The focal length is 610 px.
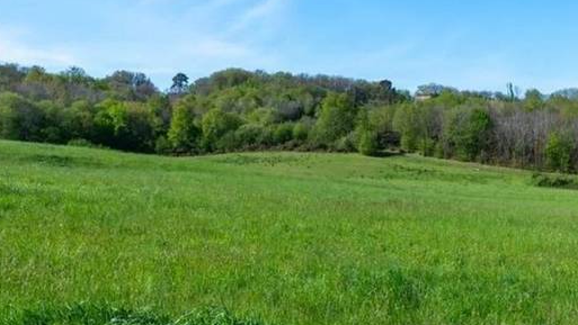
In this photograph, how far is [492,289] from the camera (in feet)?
33.1

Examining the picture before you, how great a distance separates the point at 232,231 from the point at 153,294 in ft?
22.2

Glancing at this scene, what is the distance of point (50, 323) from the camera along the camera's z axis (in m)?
5.06

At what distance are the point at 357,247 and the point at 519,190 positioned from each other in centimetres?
5897

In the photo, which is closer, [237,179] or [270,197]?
[270,197]

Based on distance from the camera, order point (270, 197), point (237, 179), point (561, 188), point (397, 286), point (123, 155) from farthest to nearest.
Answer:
point (561, 188)
point (123, 155)
point (237, 179)
point (270, 197)
point (397, 286)

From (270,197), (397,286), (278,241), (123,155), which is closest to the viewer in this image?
(397,286)

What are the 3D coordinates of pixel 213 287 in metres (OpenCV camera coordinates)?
(-1.06, 1.73, 8.22)

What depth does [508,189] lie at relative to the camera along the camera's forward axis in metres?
69.2

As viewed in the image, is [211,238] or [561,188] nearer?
[211,238]

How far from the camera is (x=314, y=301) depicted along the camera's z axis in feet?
26.3

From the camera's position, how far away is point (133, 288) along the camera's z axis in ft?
24.8

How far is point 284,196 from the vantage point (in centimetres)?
2942

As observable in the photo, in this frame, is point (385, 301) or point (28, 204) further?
point (28, 204)

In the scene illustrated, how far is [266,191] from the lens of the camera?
32.0m

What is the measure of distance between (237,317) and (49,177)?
23.9 meters

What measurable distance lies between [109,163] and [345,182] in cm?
1987

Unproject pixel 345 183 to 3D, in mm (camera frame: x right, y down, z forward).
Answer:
(4207, 1827, 50710)

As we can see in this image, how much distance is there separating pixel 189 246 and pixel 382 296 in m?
4.05

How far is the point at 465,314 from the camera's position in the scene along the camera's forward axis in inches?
333

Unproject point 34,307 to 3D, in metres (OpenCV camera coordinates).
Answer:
(-2.42, 1.38, 5.39)

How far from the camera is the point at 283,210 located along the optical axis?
20988mm

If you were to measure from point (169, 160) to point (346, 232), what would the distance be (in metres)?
43.0
